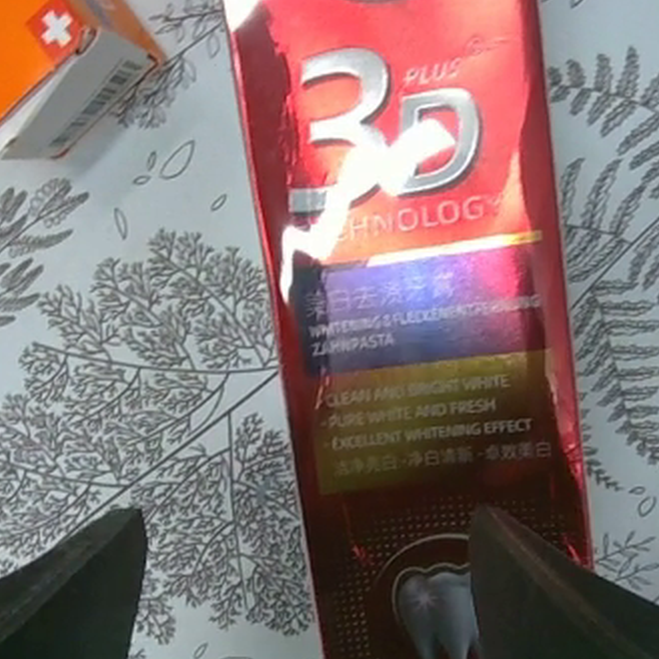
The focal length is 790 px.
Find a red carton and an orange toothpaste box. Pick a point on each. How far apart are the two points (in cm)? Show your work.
Red carton: pixel (387, 51), depth ≈ 13.8 cm
Orange toothpaste box: pixel (15, 27), depth ≈ 15.6 cm
Difference across the image ≈ 7.4 cm
Depth difference = 15.6 − 13.8 = 1.8 cm
Total distance = √(difference across the image² + depth difference²) = √(7.4² + 1.8²) = 7.6 cm
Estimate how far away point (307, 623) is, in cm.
20.4
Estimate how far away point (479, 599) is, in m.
0.141
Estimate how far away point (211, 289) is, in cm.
19.3
